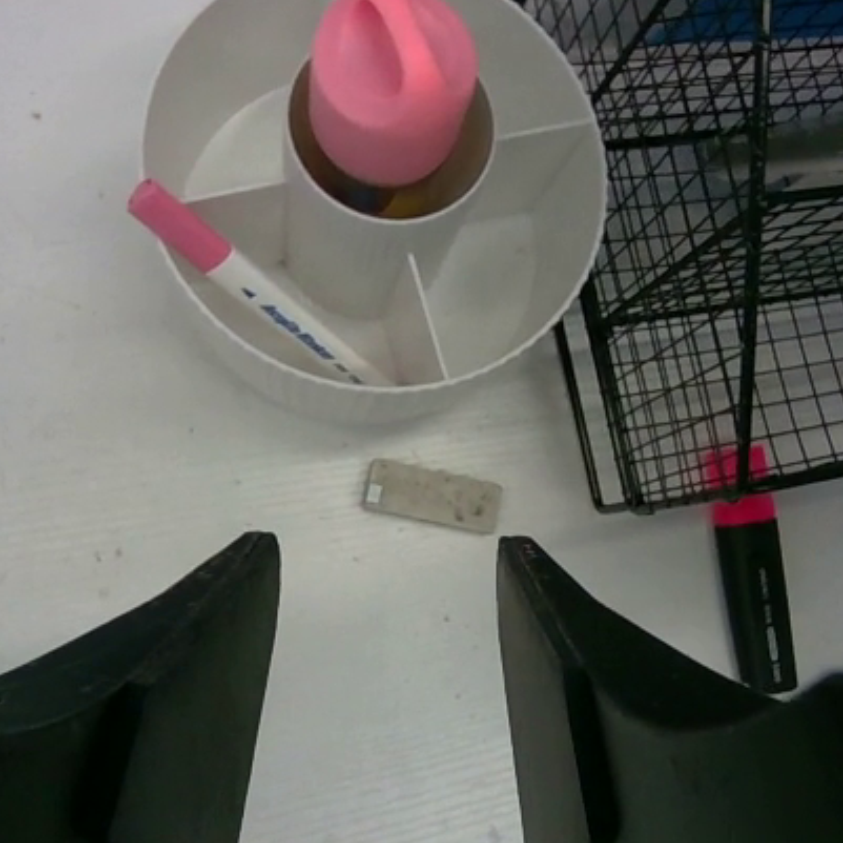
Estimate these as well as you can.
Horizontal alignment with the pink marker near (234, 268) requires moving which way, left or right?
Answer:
left
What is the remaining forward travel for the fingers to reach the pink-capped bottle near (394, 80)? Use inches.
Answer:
4.3 inches
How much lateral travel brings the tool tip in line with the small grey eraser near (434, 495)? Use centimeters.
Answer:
right by 1.2 centimeters
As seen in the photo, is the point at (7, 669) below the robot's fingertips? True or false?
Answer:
true
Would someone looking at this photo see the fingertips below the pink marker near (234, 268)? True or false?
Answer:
true
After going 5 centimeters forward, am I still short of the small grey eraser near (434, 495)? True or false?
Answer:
true
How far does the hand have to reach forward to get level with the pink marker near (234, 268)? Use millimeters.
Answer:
120 millimeters
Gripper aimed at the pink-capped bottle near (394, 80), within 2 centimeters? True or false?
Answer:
false
